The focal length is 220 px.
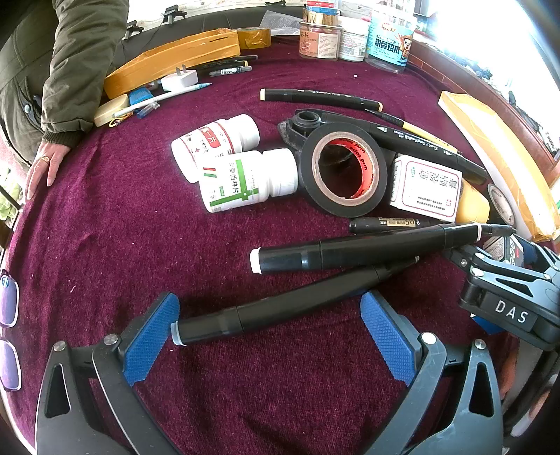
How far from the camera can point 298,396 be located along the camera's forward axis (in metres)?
0.085

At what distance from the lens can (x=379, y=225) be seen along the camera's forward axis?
0.119 metres

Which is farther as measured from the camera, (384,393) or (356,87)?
(356,87)

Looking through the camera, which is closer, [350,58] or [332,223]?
[332,223]

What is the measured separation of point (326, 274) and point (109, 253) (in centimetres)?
14.8

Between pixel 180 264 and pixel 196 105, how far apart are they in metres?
0.200

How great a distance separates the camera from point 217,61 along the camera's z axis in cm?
25.8

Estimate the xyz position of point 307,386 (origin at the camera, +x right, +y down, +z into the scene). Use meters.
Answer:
(0.020, 0.079, 0.088)

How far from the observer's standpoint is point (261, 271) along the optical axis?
0.108m

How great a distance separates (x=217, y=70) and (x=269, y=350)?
36.5 cm

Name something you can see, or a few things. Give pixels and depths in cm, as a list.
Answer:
- dark red cloth (105,245): 12.7 cm
- black tape roll (345,170): 15.3 cm
- black marker (294,308): 9.6 cm
- white box (425,187): 10.5 cm

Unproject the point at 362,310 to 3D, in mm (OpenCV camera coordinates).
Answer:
(50, 43, 103)

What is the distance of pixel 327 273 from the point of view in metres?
0.118

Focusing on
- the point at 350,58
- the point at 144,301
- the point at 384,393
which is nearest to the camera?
the point at 384,393

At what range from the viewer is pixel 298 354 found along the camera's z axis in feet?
0.317

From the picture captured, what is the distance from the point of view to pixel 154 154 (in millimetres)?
174

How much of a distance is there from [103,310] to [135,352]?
2.83 inches

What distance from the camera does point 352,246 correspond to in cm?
10.2
